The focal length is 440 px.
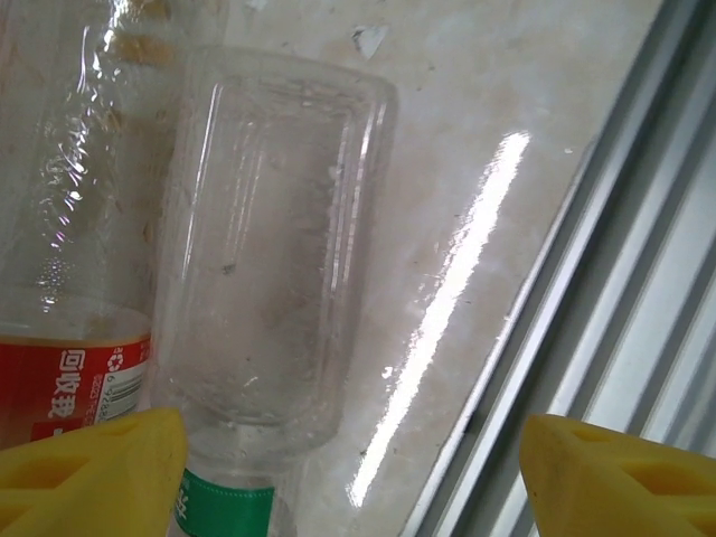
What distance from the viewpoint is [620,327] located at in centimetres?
18.6

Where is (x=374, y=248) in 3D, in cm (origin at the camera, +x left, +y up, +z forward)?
(-0.9, 0.9, 17.0)

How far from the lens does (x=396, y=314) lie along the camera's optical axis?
17.2 cm

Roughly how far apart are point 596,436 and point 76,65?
7.41 inches

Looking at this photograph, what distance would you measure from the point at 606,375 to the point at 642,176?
86 mm

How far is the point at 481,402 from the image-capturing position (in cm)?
17.9

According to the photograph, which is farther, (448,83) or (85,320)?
(448,83)

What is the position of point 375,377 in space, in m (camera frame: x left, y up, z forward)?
(-0.010, -0.041, 0.172)

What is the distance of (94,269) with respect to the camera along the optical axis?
0.509 feet

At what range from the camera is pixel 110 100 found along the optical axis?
154 mm

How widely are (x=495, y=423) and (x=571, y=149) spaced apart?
117 millimetres

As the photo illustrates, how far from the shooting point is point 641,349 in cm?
18.7

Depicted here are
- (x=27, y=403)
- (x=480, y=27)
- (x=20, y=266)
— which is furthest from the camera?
(x=480, y=27)

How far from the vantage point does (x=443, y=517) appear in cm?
17.8

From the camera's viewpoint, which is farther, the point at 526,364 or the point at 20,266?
the point at 526,364

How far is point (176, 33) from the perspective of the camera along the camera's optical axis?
15.6 centimetres

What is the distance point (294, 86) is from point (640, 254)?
0.519ft
